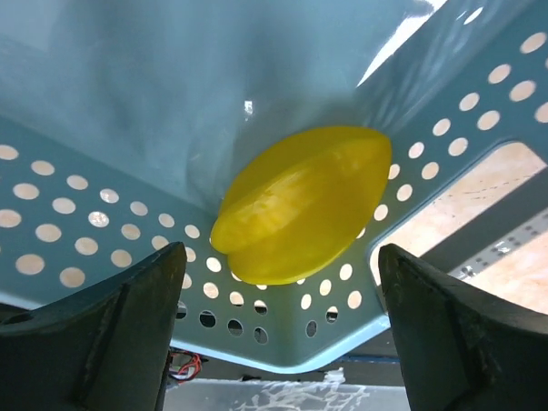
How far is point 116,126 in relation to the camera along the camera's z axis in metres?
0.170

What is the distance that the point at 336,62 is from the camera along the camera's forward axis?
6.07 inches

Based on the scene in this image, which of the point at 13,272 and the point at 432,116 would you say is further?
the point at 432,116

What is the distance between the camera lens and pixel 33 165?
15.9 centimetres

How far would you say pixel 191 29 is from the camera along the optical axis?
0.471ft

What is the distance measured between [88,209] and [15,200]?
0.088 feet

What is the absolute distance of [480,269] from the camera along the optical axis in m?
0.125

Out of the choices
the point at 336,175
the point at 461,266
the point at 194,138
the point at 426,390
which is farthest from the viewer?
the point at 194,138

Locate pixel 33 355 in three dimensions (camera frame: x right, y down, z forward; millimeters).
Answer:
(-41, 26, 61)

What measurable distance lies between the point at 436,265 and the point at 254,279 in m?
0.083

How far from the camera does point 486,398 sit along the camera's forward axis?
71 millimetres

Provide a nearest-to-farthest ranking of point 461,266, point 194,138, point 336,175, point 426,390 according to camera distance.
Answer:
point 426,390
point 461,266
point 336,175
point 194,138

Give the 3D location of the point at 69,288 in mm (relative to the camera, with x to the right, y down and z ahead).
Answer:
(-79, 32, 137)

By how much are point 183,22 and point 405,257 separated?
125 mm

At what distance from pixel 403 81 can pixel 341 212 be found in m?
0.068

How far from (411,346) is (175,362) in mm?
212

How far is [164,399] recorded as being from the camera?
25.3 centimetres

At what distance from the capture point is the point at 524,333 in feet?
0.196

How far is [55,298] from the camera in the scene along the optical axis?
0.132 metres

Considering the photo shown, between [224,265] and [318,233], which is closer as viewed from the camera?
[318,233]

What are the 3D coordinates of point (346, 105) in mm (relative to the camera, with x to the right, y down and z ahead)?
(35, -47, 168)

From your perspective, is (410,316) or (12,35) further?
(12,35)

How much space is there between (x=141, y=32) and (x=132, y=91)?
0.027m
